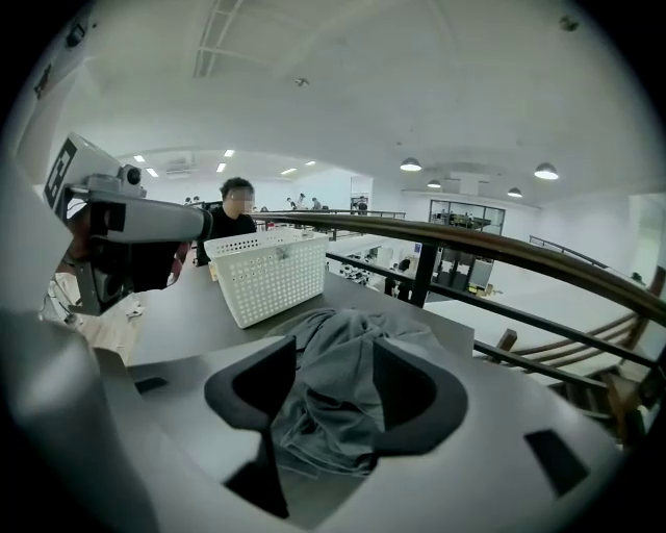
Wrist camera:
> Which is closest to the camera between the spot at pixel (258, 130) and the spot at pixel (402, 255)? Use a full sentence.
Depth-wise, of the spot at pixel (258, 130) and the spot at pixel (402, 255), the nearer is the spot at pixel (258, 130).
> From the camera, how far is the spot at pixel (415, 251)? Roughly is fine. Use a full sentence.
The distance between the lens and the spot at pixel (415, 251) is 23 feet.
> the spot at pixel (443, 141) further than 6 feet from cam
yes
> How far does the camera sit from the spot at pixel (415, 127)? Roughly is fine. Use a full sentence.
From where the picture was taken, the spot at pixel (415, 127) is about 9 feet away.
